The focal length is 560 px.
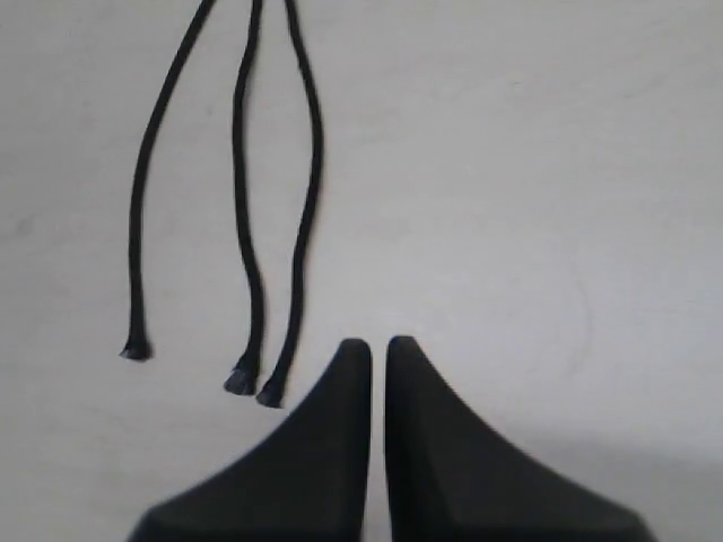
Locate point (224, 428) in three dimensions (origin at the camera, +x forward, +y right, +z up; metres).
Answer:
(0.333, -0.081, -0.107)

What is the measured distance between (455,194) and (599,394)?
0.13 m

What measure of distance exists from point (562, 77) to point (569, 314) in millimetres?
135

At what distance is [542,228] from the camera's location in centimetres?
30.0

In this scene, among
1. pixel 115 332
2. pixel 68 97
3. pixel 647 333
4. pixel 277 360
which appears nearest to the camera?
pixel 647 333

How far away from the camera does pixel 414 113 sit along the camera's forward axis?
34.3 centimetres

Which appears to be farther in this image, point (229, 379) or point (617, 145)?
point (229, 379)

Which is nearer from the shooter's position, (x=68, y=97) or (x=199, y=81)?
(x=199, y=81)

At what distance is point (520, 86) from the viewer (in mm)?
325

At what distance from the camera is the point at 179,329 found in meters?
0.36

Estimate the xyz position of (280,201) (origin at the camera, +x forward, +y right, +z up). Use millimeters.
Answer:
(359, -51, 31)

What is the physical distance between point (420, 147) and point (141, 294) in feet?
0.69

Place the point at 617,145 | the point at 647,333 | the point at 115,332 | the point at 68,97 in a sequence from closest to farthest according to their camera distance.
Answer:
the point at 647,333 → the point at 617,145 → the point at 115,332 → the point at 68,97

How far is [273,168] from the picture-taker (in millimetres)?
367

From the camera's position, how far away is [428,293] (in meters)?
0.31

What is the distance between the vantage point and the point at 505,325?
0.962ft

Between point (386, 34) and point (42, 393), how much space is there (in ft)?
1.10

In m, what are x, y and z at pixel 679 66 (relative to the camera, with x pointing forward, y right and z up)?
(0.299, 0.170, 0.098)

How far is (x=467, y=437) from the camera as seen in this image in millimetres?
77

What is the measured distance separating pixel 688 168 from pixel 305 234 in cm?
21.1

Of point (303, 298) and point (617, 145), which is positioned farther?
point (303, 298)

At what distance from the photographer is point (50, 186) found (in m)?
0.43

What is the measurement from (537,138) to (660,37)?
0.08 metres
